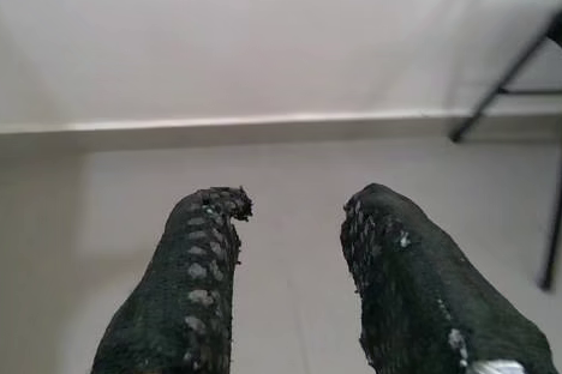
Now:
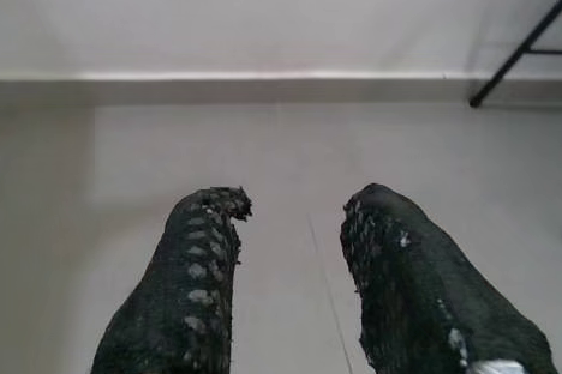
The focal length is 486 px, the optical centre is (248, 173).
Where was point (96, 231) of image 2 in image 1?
[85, 282]
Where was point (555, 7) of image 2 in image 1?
[523, 55]
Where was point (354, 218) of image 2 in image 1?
on the gripper
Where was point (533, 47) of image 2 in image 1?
[506, 88]
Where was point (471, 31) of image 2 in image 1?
[446, 73]
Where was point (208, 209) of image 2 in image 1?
on the gripper
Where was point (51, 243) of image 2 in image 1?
[42, 295]
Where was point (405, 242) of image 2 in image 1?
on the gripper
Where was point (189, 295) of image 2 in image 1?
on the gripper
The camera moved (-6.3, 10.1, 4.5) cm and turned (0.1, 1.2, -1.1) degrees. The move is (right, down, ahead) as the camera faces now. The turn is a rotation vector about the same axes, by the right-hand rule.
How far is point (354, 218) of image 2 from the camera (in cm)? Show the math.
Match in image 1: it moves with the camera, so can't triangulate
Depth by eye ~ 9.2 cm
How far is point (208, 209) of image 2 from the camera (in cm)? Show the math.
Match in image 1: it moves with the camera, so can't triangulate
Depth by eye ~ 8.1 cm
